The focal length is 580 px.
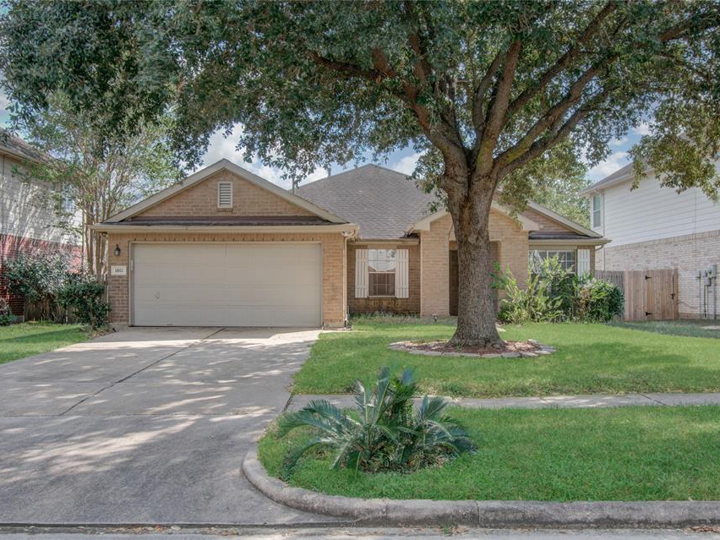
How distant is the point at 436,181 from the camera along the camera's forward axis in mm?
13220

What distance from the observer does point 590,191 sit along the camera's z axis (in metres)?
28.0

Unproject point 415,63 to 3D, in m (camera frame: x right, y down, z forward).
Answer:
(0.92, -3.44, 9.68)

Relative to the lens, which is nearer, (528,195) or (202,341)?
(202,341)

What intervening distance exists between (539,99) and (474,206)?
12.2ft

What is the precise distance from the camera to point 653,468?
4513 mm

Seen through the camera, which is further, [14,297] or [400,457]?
[14,297]

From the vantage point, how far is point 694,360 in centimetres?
986

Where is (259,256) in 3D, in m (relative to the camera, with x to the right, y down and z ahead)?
(-2.76, -0.37, 15.95)

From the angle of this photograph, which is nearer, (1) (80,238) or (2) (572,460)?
(2) (572,460)

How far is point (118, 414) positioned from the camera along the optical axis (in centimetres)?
677

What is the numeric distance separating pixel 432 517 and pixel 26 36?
28.1 ft

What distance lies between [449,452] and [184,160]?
8536mm

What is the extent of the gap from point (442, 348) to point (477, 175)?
11.1 ft

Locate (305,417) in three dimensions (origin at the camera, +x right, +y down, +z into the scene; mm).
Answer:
(-461, 1242, 4891)

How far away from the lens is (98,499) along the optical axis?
433 centimetres

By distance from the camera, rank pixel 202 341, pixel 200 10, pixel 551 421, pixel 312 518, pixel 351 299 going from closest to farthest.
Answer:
1. pixel 312 518
2. pixel 551 421
3. pixel 200 10
4. pixel 202 341
5. pixel 351 299

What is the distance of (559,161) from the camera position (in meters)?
15.0

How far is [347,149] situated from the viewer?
1368 centimetres

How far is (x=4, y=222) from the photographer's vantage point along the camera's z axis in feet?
64.2

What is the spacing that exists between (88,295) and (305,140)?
26.6 feet

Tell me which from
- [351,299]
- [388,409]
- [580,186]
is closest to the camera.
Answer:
[388,409]

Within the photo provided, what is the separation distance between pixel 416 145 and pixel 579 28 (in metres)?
4.62
